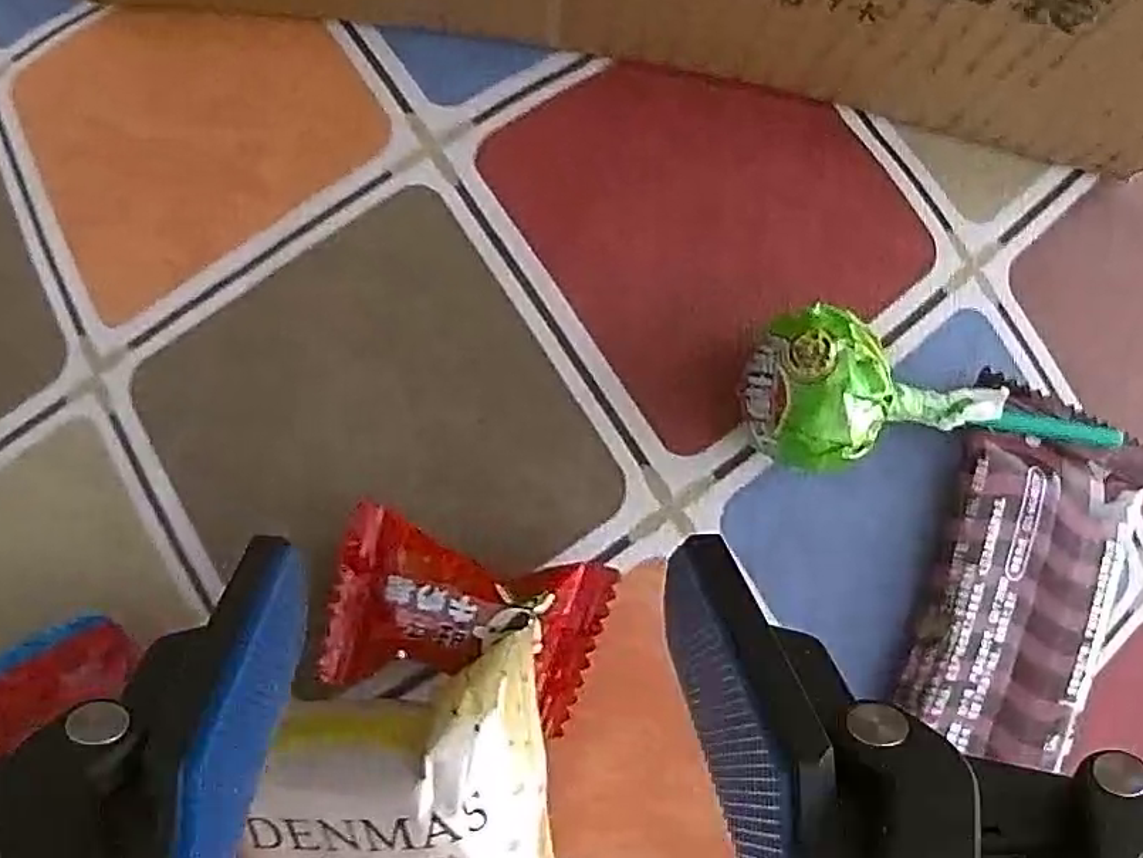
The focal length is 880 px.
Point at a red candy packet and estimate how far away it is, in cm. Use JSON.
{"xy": [405, 594], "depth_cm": 12.5}
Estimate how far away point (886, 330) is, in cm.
14.6
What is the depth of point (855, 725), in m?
0.071
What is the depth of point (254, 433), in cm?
14.5
